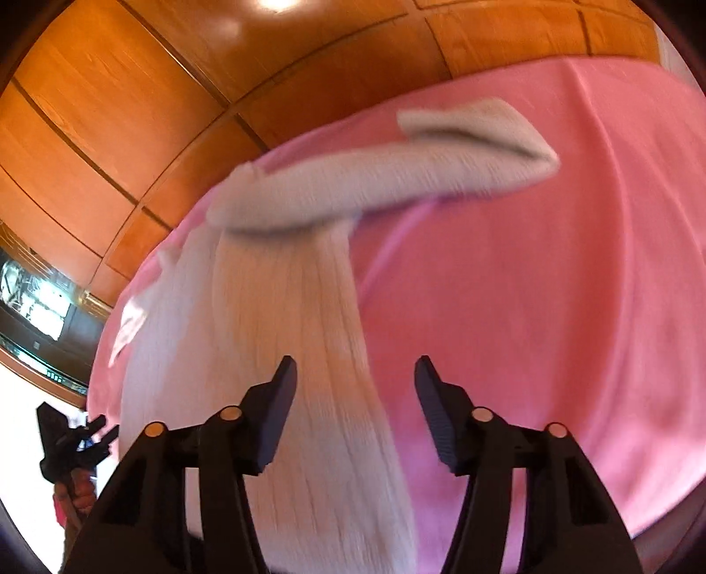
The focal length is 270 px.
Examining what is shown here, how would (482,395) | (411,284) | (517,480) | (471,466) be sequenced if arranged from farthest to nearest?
(411,284), (482,395), (517,480), (471,466)

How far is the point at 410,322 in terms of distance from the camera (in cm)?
17.0

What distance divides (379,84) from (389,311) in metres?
0.427

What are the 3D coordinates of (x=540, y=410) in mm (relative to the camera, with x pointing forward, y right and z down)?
(109, 98, 61)

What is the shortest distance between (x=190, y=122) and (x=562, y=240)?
0.623 metres

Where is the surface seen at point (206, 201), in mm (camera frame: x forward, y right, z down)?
(478, -298, -190)

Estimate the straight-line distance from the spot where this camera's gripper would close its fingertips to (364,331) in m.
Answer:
0.054

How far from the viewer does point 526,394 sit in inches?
4.62

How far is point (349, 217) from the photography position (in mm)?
229

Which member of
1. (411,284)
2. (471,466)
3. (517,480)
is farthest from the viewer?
(411,284)

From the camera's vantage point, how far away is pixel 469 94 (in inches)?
9.56

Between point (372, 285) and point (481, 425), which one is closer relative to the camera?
point (481, 425)

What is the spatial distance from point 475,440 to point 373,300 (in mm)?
130

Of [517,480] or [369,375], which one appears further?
[369,375]

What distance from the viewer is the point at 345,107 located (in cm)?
41.5

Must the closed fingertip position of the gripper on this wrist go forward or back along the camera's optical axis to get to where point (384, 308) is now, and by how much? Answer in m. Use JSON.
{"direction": "forward", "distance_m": 0.054}

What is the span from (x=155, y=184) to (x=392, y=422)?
0.715 m

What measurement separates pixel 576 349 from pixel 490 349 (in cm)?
5.3

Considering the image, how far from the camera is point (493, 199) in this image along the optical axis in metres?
0.178

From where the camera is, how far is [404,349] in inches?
6.47

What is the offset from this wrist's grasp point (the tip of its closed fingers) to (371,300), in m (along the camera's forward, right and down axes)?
(0.061, 0.012, -0.033)

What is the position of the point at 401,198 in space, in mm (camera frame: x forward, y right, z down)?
(204, 38, -76)

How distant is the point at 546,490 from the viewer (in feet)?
0.144

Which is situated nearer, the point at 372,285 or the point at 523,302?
the point at 523,302

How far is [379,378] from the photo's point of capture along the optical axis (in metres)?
0.163

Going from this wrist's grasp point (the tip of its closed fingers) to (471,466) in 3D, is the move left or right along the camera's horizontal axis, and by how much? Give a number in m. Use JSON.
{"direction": "right", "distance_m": 0.033}

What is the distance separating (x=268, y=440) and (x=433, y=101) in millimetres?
363
